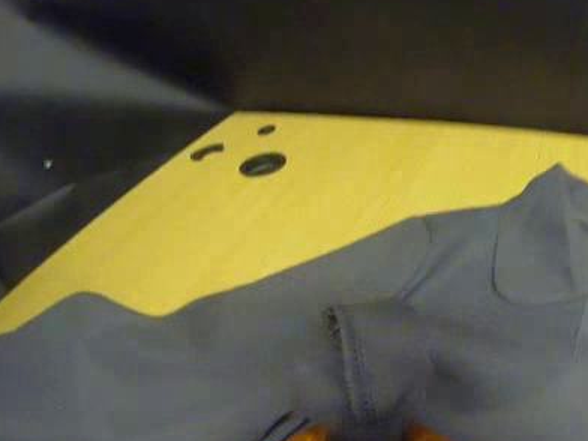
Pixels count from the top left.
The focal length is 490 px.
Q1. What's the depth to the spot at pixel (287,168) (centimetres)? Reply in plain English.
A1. 51.8 centimeters.

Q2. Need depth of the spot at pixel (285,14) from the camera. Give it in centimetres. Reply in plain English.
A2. The spot at pixel (285,14) sits about 46.2 centimeters away.

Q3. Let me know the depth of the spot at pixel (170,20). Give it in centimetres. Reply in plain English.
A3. Its depth is about 52.0 centimeters.

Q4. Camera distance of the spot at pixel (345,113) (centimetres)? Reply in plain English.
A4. Close to 57.4 centimeters.

